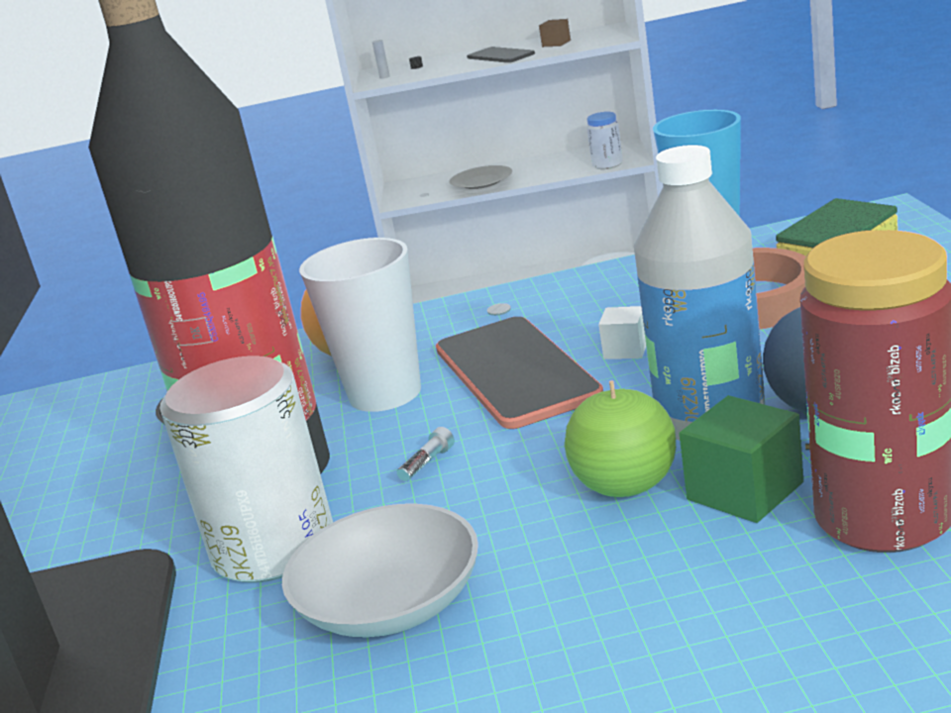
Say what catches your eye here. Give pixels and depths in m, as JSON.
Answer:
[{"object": "jar", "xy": [879, 388], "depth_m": 0.564}, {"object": "cup", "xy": [368, 319], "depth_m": 0.808}]

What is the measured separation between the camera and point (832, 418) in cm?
58.5

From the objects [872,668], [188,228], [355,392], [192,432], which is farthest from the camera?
[355,392]

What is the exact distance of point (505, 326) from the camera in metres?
0.917

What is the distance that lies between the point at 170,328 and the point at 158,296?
21mm

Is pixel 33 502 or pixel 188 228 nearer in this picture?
pixel 188 228

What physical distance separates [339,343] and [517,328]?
0.498ft

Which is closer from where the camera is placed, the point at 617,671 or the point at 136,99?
the point at 617,671

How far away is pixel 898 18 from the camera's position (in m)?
4.575

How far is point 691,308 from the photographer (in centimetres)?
69.4

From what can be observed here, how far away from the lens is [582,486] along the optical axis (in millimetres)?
714

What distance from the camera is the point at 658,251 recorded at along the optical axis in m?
0.691

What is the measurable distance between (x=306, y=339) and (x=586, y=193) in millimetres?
1975

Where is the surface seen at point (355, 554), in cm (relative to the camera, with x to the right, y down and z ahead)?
(-6.7, 11.0, 67.4)

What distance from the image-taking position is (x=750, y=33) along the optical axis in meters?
4.781

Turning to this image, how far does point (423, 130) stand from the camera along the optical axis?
2.807 m

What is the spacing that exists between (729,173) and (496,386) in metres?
0.262

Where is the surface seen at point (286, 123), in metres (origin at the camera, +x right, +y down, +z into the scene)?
(-0.744, -0.920, 4.794)
